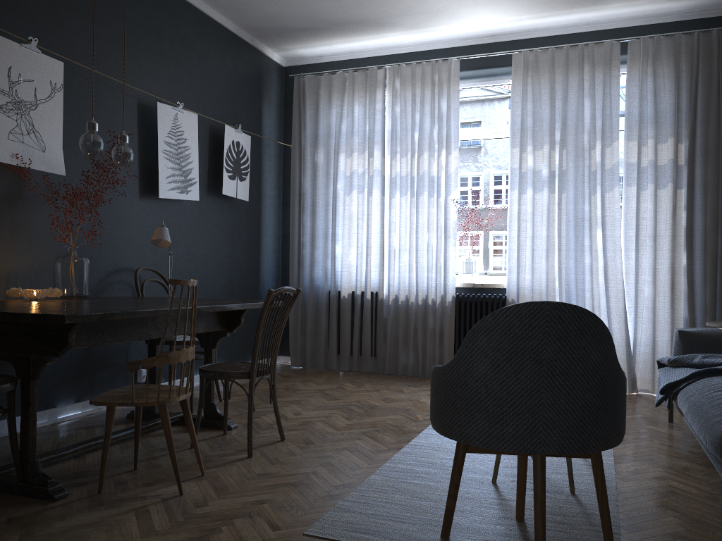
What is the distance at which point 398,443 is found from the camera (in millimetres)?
3283

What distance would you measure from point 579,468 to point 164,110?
348 centimetres

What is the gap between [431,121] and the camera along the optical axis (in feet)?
17.8

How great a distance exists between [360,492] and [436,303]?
3.04m

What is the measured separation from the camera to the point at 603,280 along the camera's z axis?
4.97 meters

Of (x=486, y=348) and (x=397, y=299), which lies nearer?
(x=486, y=348)

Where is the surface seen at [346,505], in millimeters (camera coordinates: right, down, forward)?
(-55, 852, 2367)

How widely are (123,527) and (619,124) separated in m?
4.52

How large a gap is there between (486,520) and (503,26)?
14.1ft

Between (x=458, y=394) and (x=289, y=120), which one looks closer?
(x=458, y=394)

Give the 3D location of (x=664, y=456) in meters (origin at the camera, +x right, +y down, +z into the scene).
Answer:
(1.52, 0.88, 3.13)

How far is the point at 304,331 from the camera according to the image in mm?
5956

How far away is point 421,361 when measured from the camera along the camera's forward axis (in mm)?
5483

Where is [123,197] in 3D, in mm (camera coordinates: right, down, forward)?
(-1575, -551, 4150)

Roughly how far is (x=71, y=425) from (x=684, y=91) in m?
4.85

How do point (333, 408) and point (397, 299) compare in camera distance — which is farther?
point (397, 299)

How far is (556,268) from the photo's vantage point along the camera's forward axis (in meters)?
5.10

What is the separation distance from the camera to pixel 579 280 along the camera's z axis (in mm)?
4980

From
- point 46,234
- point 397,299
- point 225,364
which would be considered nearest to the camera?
point 225,364

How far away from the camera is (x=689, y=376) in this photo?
315 centimetres

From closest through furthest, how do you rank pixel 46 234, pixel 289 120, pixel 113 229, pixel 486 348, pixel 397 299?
pixel 486 348, pixel 46 234, pixel 113 229, pixel 397 299, pixel 289 120

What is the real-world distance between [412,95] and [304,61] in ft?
4.21

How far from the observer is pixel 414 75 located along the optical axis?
552 cm
